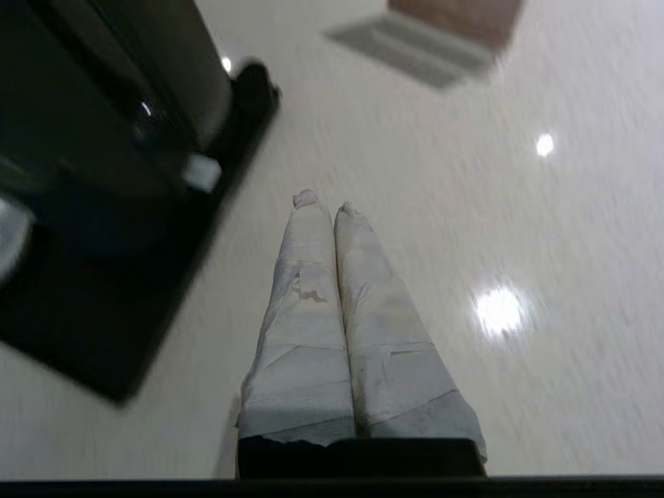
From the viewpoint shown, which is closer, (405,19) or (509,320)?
(509,320)

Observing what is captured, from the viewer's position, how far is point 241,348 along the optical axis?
25.9 cm

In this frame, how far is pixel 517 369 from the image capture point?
0.246m

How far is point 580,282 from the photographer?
0.847ft

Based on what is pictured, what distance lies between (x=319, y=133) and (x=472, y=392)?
186 mm

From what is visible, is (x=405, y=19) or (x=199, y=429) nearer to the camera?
(x=199, y=429)

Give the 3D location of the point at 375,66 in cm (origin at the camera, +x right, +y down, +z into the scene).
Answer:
(3.0, -12.9, 31.7)

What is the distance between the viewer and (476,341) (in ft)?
0.827

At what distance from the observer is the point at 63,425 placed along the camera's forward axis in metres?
0.248

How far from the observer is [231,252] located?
278 mm

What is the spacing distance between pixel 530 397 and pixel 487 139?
0.513 feet

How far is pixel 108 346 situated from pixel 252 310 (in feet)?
0.306

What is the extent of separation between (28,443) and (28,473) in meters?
0.018

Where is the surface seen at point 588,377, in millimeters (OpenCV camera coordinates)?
(133, 67, 242)

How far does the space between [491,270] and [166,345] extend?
19.8cm

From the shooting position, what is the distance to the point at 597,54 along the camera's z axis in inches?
12.04

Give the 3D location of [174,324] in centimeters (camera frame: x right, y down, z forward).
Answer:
(-9.7, 4.6, 26.6)

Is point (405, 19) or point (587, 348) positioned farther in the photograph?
point (405, 19)

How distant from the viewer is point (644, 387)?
23.8cm

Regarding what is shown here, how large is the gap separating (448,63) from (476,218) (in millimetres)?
116

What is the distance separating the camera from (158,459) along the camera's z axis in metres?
0.240
